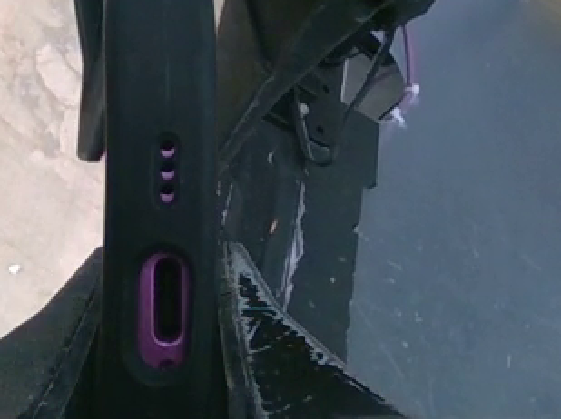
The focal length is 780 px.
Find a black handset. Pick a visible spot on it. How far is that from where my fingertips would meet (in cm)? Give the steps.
Where the fingertips would meet: pixel (173, 261), depth ≈ 14.8 cm
Black handset: pixel (157, 338), depth ≈ 8.9 cm
Ahead = object depth - fingertip depth = 8.9 - 14.8 = -5.9 cm
Right of the fingertips ≈ 0.1 cm
Down from the fingertips ≈ -0.1 cm
Distance = √(ahead² + right² + down²) = √((-5.9)² + 0.1² + (-0.1)²) = 5.9 cm
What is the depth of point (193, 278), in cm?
8.9
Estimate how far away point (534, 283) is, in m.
0.63
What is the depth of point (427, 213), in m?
0.60
